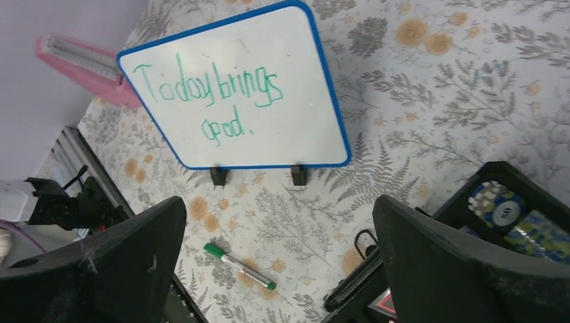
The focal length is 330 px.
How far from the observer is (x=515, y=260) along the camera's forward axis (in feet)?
0.264

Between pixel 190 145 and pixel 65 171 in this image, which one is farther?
pixel 65 171

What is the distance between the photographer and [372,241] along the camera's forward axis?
41.5cm

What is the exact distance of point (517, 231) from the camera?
0.296 meters

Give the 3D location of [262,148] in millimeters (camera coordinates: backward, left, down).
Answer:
(-466, 33, -18)

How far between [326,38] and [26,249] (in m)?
0.894

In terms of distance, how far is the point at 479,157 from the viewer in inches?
14.87

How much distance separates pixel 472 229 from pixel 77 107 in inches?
35.89

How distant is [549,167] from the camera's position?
34.5 centimetres

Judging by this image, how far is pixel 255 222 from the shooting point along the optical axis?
0.507m

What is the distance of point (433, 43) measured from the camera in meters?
0.428

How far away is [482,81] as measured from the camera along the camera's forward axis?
0.392 metres

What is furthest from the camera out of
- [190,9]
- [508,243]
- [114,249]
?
[190,9]

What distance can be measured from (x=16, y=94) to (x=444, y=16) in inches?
34.33

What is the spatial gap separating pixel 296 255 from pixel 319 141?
0.548 ft

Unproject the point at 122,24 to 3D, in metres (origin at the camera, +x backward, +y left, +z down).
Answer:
(-0.799, 0.400, -0.336)

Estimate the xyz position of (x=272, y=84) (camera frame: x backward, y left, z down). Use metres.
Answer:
(-0.388, 0.015, -0.091)

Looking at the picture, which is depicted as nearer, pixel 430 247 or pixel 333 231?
pixel 430 247

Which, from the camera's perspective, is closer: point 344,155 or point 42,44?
point 344,155

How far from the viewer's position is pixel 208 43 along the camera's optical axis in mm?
383

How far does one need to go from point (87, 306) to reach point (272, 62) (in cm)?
32.9

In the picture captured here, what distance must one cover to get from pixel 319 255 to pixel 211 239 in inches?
7.53

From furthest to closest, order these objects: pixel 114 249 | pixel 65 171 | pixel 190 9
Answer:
1. pixel 65 171
2. pixel 190 9
3. pixel 114 249
